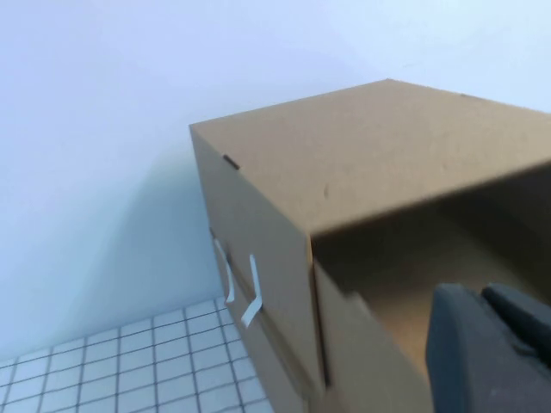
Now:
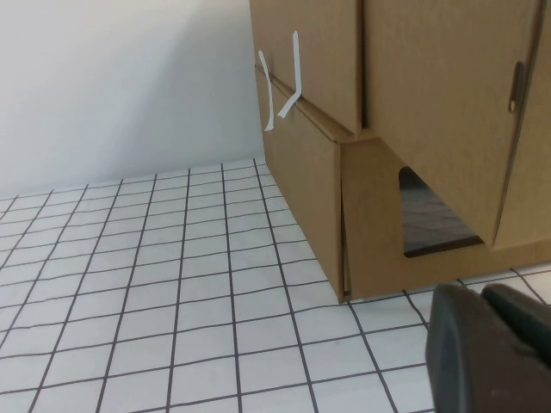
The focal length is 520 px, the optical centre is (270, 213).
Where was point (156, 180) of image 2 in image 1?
[120, 338]
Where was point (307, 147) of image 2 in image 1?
[273, 363]
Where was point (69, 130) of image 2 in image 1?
[30, 303]
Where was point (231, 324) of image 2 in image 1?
out of view
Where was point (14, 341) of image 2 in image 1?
out of view
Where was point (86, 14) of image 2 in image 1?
[43, 201]
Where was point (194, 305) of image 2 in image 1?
out of view
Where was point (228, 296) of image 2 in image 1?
out of view
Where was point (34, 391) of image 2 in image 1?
out of view
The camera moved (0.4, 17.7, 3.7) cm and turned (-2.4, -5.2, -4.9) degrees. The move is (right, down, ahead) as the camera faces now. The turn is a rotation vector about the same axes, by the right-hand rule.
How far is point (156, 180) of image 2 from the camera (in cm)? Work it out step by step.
In image 1: (120, 338)
Lens distortion: small
Corrected for the turn = (120, 338) rotated by (2.4, 5.2, 4.9) degrees = (162, 302)
Parallax in y = 302 - 180 = 122 px
Pixels from centre = 302 - 213 = 89 px
Depth = (focal length * move down - pixels from centre * move ahead) / parallax = (520 * 17.7 - 89 * 3.7) / 122 = (9204 - 329.3) / 122 = 8874.7 / 122 = 72.7 cm
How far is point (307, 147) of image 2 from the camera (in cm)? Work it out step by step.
In image 1: (273, 363)
Lens distortion: small
Corrected for the turn = (273, 363) rotated by (2.4, 5.2, 4.9) degrees = (308, 342)
Parallax in y = 342 - 147 = 195 px
Pixels from centre = 342 - 213 = 129 px
Depth = (focal length * move down - pixels from centre * move ahead) / parallax = (520 * 17.7 - 129 * 3.7) / 195 = (9204 - 477.3) / 195 = 8726.7 / 195 = 44.8 cm
